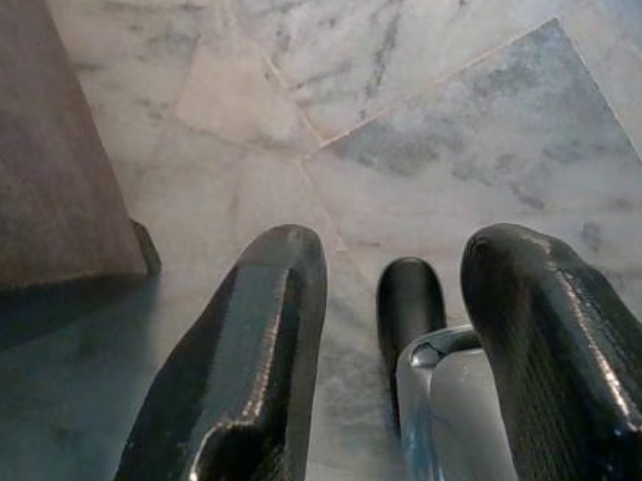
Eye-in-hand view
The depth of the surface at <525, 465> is 8 cm.
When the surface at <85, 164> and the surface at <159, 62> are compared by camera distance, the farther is the surface at <159, 62>.
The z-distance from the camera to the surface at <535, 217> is 63 cm.
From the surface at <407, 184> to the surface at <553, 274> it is 58 cm.
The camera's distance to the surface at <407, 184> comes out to 64 cm.
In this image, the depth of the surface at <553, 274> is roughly 7 cm.
